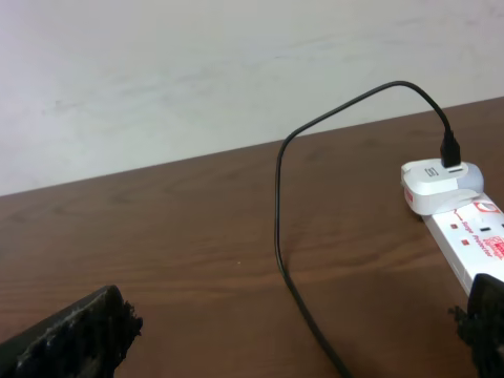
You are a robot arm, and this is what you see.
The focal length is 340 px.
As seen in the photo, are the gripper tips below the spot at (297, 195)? yes
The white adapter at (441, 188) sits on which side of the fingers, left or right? right
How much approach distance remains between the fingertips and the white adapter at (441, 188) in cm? 21.6
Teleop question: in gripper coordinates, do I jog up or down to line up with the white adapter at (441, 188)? down
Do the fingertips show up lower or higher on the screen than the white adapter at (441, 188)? lower
